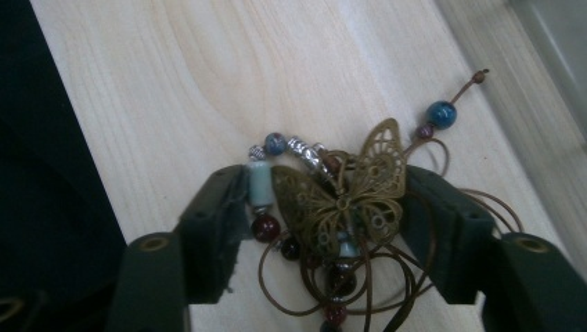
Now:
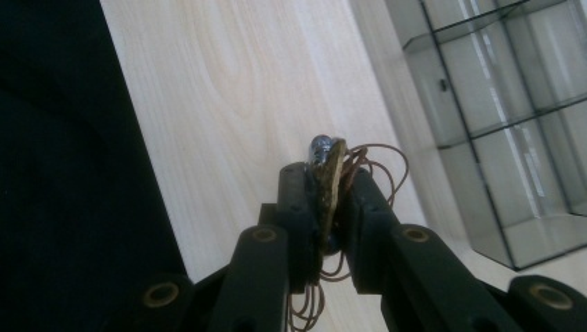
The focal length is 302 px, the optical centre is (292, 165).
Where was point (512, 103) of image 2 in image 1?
out of view
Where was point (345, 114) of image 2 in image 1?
[416, 113]
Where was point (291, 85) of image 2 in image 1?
[323, 77]
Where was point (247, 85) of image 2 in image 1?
[253, 86]
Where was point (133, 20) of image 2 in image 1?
[75, 11]
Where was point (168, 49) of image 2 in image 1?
[129, 47]
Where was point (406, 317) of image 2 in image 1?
on the gripper
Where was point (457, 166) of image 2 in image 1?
out of view
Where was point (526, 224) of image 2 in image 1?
out of view
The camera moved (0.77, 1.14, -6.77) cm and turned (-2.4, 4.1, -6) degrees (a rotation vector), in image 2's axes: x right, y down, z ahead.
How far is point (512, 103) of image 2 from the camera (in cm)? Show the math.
In image 1: out of view, so can't triangulate
Depth ≈ 17.8 cm
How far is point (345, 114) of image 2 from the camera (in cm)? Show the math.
In image 1: (416, 113)
Lens distortion: small
Without the rotation = (416, 113) rotated by (2.4, -4.1, 6) degrees = (397, 113)
Disparity in x = 397 - 345 = 52 px
Pixels from centre = 397 - 292 = 105 px
Depth = (focal length * move right - pixels from centre * move ahead) / disparity = (302 * 0.77 - 105 * (-6.77)) / 52 = (232.54 - (-710.85)) / 52 = 943.39 / 52 = 18.1 cm
